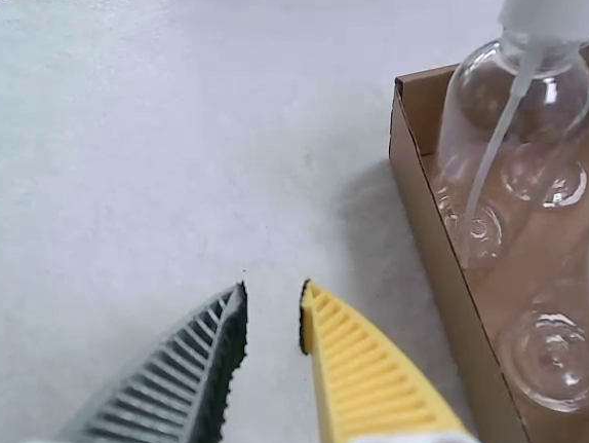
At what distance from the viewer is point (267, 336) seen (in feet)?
0.660

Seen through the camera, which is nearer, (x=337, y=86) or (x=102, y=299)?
(x=102, y=299)

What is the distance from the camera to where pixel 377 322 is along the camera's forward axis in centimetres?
20.1

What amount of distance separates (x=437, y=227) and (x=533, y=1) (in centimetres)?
8.1

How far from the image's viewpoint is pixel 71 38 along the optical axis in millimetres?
344

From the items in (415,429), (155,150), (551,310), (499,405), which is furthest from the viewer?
(155,150)

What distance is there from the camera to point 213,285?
0.715 ft

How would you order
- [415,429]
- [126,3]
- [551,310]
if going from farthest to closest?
[126,3]
[551,310]
[415,429]

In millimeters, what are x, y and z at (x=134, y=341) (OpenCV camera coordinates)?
(-72, 54, 206)

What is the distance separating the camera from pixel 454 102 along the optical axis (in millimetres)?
145

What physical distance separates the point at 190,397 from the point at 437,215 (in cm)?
11.6

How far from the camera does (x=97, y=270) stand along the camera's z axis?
22.9 cm

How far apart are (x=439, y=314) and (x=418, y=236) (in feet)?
0.116

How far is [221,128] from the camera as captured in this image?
10.89 inches

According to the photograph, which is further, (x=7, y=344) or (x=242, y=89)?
(x=242, y=89)

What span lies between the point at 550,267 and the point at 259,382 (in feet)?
0.441

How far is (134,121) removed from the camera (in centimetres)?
28.7

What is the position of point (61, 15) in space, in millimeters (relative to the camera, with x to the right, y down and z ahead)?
(-184, -161, 363)

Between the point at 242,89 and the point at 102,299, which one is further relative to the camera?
the point at 242,89

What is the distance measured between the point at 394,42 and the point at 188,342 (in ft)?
0.867

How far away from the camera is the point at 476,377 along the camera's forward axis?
6.41 inches

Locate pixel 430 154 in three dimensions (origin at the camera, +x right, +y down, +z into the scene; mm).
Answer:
(71, -35, 243)
